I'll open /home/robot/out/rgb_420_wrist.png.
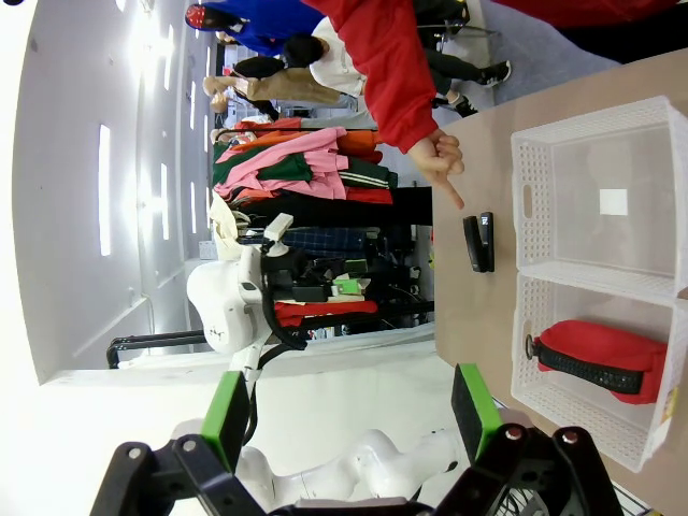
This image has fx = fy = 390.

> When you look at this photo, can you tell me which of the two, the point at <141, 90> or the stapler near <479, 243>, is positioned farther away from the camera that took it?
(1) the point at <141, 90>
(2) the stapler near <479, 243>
(1) the point at <141, 90>
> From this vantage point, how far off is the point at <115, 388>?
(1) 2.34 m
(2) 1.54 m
(2) 1.54 m
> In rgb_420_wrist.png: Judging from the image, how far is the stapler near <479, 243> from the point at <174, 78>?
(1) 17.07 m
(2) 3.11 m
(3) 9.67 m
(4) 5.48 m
(4) 5.48 m
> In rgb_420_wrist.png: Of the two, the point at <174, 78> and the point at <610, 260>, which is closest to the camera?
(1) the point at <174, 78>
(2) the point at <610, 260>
(2) the point at <610, 260>
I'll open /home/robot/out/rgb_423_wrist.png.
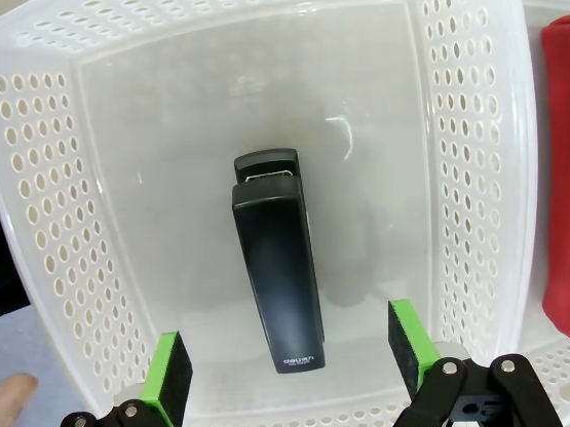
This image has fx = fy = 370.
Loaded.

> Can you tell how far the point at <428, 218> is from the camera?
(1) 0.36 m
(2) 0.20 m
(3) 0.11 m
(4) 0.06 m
(2) 0.20 m
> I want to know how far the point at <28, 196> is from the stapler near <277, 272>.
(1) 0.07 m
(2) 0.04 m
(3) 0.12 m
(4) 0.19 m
(3) 0.12 m
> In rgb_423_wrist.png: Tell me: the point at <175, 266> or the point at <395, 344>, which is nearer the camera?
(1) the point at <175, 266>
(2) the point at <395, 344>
(2) the point at <395, 344>
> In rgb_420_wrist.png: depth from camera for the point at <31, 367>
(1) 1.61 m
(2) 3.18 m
(1) 1.61 m
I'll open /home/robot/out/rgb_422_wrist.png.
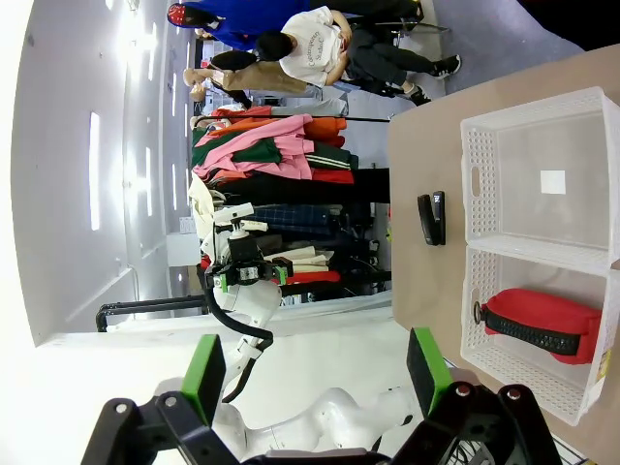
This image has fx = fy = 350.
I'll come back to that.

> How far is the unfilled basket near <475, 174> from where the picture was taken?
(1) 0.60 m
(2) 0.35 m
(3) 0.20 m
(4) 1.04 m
(1) 0.60 m
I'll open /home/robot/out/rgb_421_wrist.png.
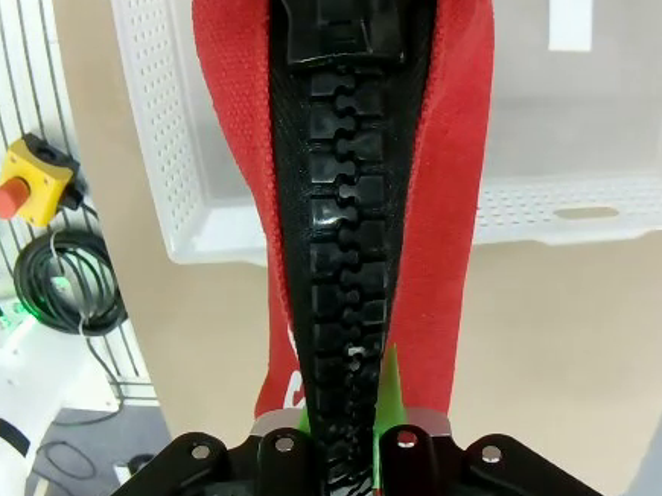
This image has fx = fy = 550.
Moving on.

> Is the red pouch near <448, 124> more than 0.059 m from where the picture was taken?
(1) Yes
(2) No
(1) Yes
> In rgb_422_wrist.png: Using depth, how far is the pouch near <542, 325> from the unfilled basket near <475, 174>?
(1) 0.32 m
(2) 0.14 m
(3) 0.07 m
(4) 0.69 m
(1) 0.32 m
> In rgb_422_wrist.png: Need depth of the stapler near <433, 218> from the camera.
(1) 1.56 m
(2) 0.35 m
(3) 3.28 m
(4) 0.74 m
(4) 0.74 m
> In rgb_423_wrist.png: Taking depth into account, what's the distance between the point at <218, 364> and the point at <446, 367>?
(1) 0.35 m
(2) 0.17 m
(2) 0.17 m
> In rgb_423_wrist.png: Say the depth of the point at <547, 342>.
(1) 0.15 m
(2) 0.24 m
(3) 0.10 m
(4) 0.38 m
(2) 0.24 m
